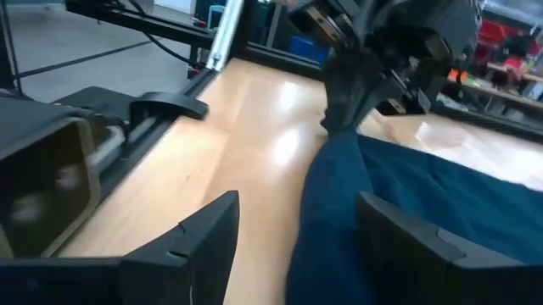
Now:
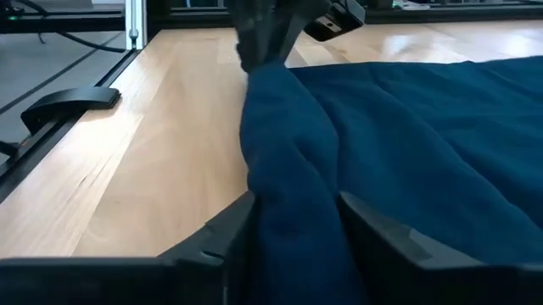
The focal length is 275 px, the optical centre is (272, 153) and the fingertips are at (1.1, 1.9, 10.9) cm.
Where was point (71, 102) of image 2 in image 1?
[171, 105]
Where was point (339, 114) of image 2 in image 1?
[395, 189]
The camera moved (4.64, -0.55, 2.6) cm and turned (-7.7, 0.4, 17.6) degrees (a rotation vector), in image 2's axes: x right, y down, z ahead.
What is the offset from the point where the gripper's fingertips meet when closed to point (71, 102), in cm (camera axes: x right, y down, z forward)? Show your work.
Same point in image 1: (171, 105)
Lens distortion: small
Without the rotation = (171, 105) rotated by (7.7, -0.4, -17.6) degrees = (150, 101)
Disparity in x = 150 - 71 = 79 px
Pixels from centre = 150 - 272 = -122 px
Depth = (focal length * move right - pixels from centre * move ahead) / disparity = (275 * 4.64 - (-122) * 2.6) / 79 = (1276 - (-317.2)) / 79 = 1593.2 / 79 = 20.2 cm
Right of the camera: about -14.9 cm
Down from the camera: about -3.8 cm
From the fingertips = (right, down, depth) - fingertips = (-14.9, -3.8, 20.2) - (1.1, 1.9, 10.9) = (-16.0, -5.7, 9.3) cm
Between the fingers? no
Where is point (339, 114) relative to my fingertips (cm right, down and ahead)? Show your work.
Same point in image 1: (395, 189)
Lens distortion: small
Without the rotation = (395, 189) rotated by (7.7, -0.4, -17.6) degrees = (392, 114)
Disparity in x = 392 - 339 = 53 px
Pixels from centre = 392 - 272 = 120 px
Depth = (focal length * move right - pixels from centre * move ahead) / disparity = (275 * 4.64 - 120 * 2.6) / 53 = (1276 - 312) / 53 = 964 / 53 = 18.2 cm
Right of the camera = (x - centre x) * depth / focal length = (339 - 272) * 18.2 / 275 = 4.4 cm
Down from the camera = (y - centre y) * depth / focal length = (114 - 153) * 18.2 / 275 = -2.6 cm
From the fingertips = (right, down, depth) - fingertips = (4.4, -2.6, 18.2) - (1.1, 1.9, 10.9) = (3.3, -4.5, 7.3) cm
Between the fingers? no
